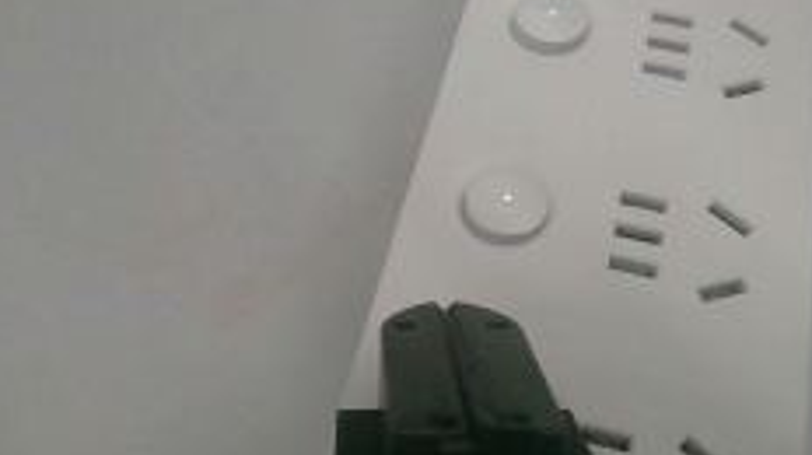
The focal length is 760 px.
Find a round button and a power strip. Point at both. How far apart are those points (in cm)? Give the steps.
Round button: at (551, 15), depth ≈ 14.1 cm
Power strip: at (607, 215), depth ≈ 12.3 cm
Offset across the image ≈ 4.0 cm
Depth offset = 14.1 - 12.3 = 1.8 cm
Total distance = √(offset across the image² + depth offset²) = √(4.0² + 1.8²) = 4.4 cm
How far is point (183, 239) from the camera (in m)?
0.16
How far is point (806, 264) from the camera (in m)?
0.12
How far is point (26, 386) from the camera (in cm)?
14.8
